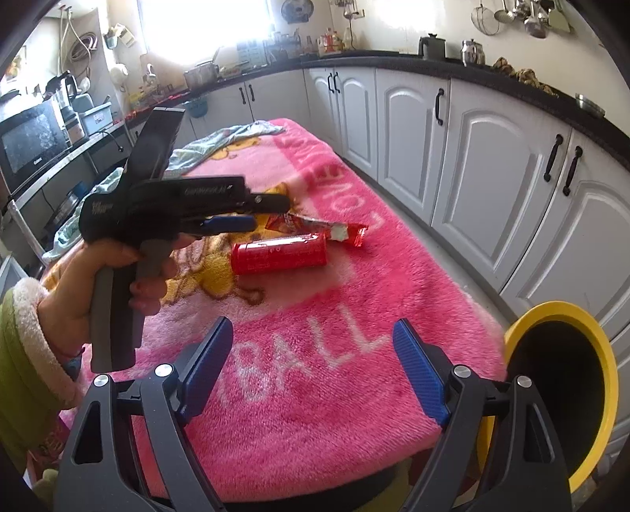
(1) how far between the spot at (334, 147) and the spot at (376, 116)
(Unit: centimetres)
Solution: 59.9
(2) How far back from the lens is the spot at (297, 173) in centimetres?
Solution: 34.1
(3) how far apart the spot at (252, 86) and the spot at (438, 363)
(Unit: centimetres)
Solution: 176.3
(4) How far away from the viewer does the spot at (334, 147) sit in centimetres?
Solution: 150.0
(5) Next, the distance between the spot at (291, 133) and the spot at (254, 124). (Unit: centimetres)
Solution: 22.4
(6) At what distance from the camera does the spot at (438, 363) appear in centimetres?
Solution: 8.1
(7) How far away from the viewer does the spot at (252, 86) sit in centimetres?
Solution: 128.8
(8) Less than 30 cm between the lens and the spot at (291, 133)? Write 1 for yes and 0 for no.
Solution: 0
